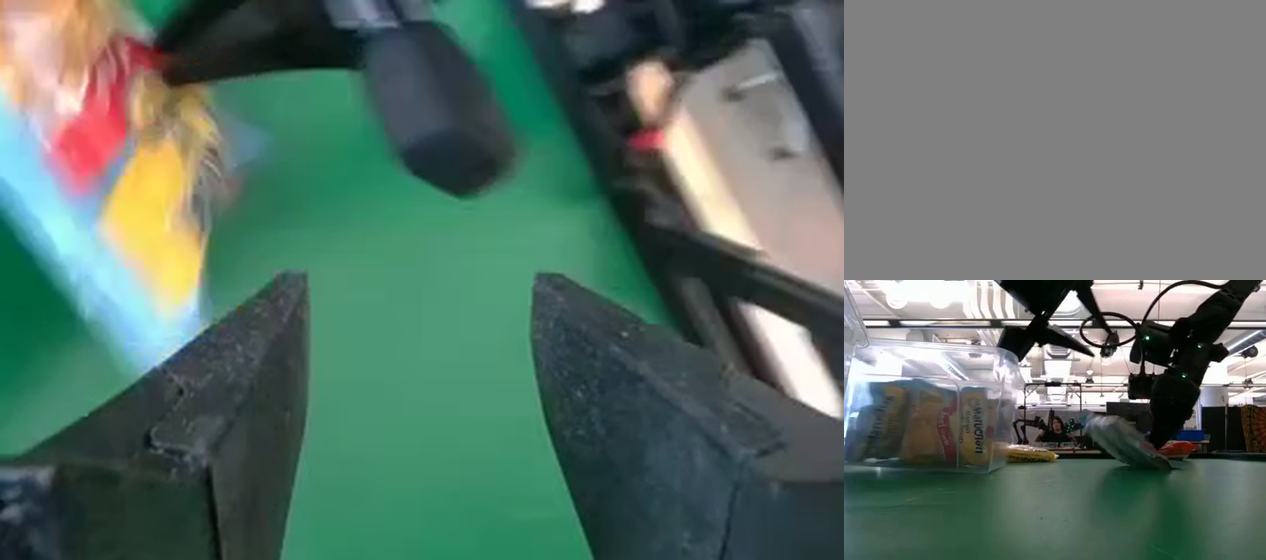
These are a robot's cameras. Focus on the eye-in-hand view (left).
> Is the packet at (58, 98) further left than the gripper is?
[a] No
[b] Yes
[b]
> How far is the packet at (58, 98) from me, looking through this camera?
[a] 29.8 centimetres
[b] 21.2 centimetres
[b]
